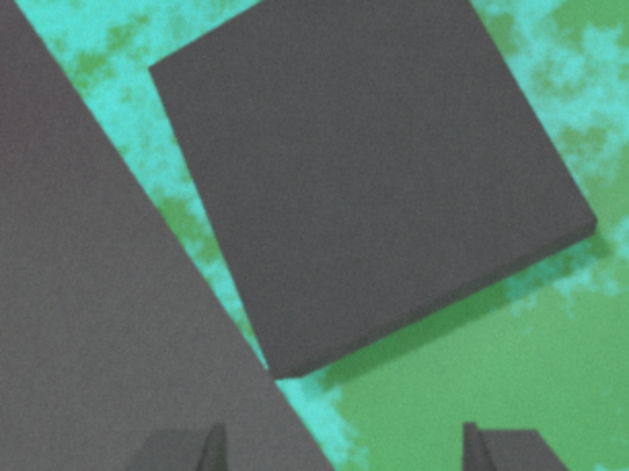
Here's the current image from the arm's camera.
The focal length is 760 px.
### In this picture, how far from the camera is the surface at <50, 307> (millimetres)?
About 1284 mm

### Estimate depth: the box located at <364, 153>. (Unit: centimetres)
About 29.3 cm

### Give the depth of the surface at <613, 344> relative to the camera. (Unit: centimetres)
About 28.9 cm

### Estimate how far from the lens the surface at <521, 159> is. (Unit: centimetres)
About 27.4 cm

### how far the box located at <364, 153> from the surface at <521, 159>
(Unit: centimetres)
About 5.9 cm

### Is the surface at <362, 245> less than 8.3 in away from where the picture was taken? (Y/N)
N

